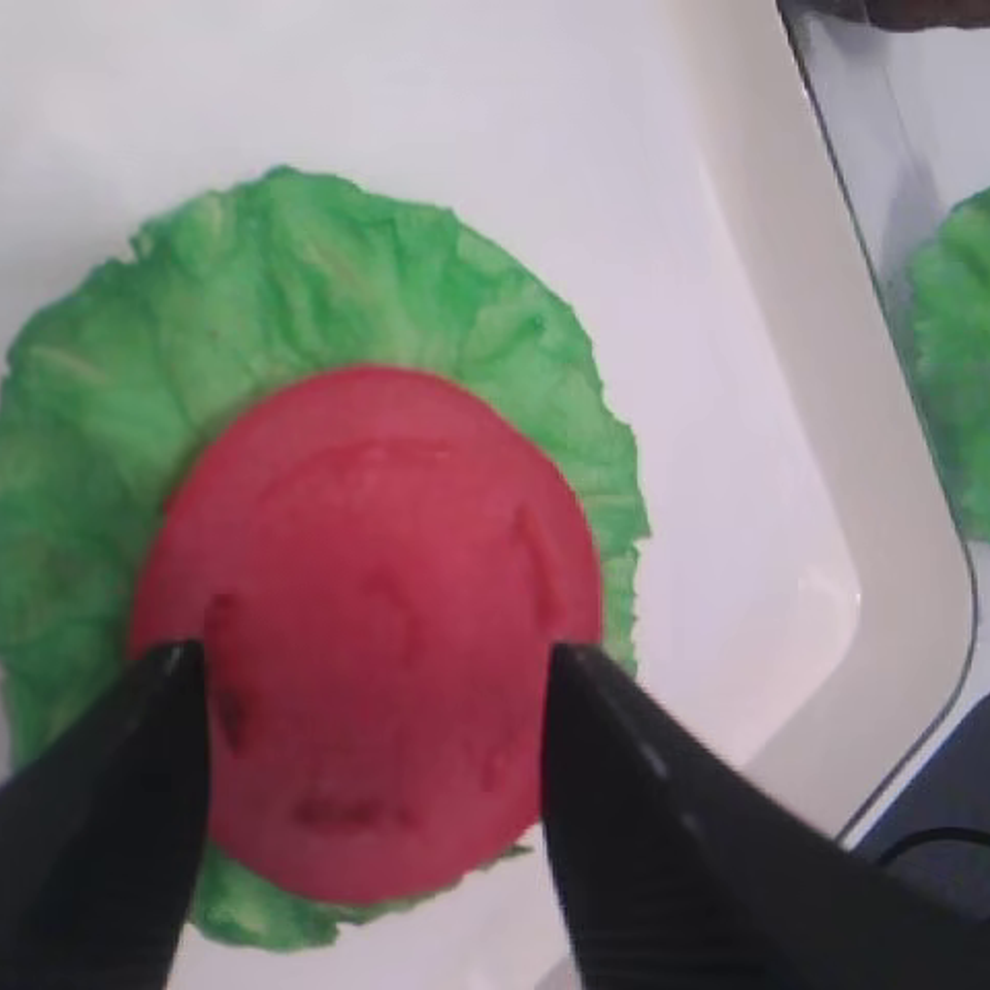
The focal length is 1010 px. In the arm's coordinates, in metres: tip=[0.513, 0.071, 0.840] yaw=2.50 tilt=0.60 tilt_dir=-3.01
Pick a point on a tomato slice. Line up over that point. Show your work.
Tomato slice: at (370, 597)
Spot straight below the gripper: (341, 667)
Gap right in the image ≈ 0.003 m
Gap up in the image ≈ 0.009 m
Image right, in the arm's axes = (cos(yaw), sin(yaw)) = (cos(2.50), sin(2.50)) = (-0.801, 0.598)
Image up, in the arm's axes = (-sin(yaw), cos(yaw)) = (-0.598, -0.801)
Move = gap right × image right + gap up × image up = 0.003 × (-0.801, 0.598) + 0.009 × (-0.598, -0.801) = (-0.008, -0.005) m
Goal = tip + move = (0.513, 0.071) + (-0.008, -0.005) = (0.505, 0.066) m
Length of the move = √((-0.008)² + (-0.005)²) = 0.009 m
Lined up before the move (within 0.02 m)? 0.009 < 0.02, so yes
